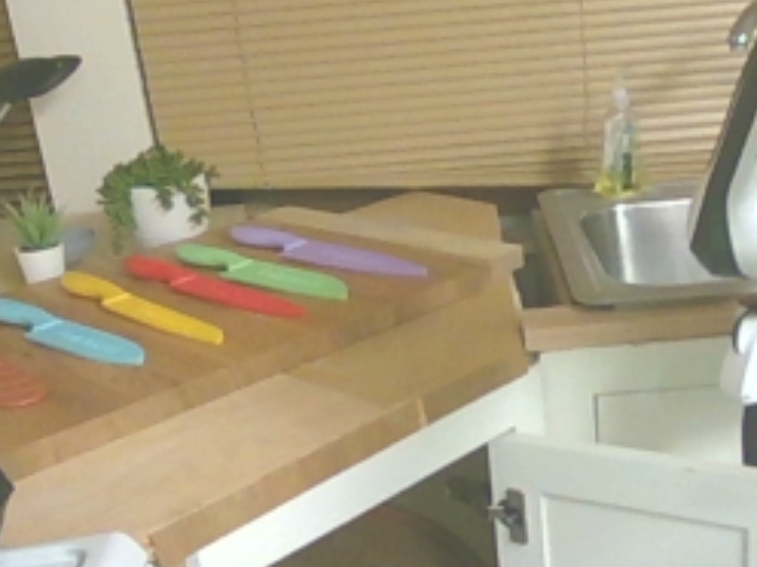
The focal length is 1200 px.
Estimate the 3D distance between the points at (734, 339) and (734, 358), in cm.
1.9
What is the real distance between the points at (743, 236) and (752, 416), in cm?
22.6
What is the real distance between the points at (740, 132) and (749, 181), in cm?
5.6
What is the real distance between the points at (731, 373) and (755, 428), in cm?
7.7
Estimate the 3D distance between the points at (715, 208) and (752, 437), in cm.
27.5
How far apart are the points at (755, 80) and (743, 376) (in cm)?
31.6
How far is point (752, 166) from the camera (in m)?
0.952
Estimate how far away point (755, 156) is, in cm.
94.3
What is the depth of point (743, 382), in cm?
110.9
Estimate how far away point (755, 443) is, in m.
1.170
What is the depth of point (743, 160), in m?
0.947
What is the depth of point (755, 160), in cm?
94.6
